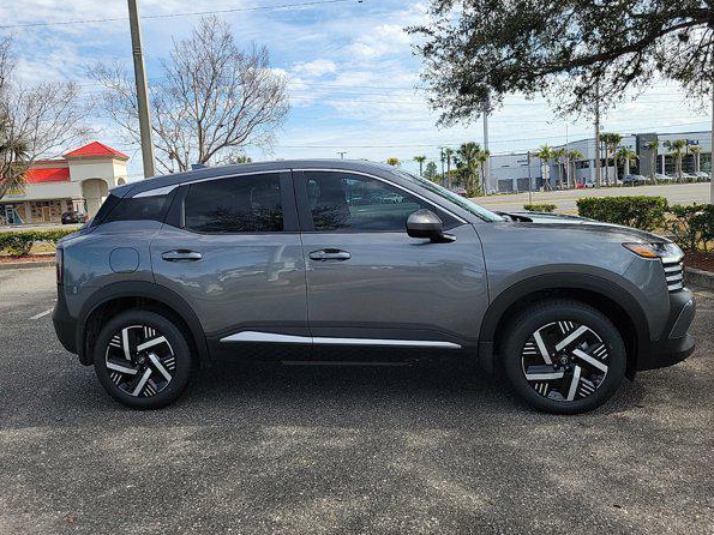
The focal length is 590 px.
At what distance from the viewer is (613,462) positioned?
318cm

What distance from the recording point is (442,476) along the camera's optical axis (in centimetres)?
309

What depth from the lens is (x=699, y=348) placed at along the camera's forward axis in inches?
206

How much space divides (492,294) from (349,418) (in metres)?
1.26

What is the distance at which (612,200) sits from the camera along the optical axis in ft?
40.4

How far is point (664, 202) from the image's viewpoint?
37.9 feet

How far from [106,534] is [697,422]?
343 centimetres

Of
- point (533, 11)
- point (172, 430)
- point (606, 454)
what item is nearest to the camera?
point (606, 454)

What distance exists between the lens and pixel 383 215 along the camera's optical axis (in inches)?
155

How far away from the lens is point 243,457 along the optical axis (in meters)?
3.41

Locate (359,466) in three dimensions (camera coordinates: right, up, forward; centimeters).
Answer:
(1, -110, 324)

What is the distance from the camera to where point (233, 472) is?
3.24 meters

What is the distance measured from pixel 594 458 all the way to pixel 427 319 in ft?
4.09

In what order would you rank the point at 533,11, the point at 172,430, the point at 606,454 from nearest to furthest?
the point at 606,454
the point at 172,430
the point at 533,11

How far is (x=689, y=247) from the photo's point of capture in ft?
31.4

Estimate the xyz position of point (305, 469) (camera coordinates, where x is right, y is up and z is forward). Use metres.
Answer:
(-0.28, -1.11, 3.24)

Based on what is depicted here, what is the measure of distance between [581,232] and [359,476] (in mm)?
2077

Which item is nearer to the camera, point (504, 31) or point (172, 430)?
point (172, 430)

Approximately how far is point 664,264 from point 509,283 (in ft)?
3.27

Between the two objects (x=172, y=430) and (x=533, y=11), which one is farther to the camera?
(x=533, y=11)

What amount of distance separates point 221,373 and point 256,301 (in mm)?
1359

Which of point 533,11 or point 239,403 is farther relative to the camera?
point 533,11

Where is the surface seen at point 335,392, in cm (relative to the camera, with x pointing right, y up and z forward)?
(-16, -95, 444)
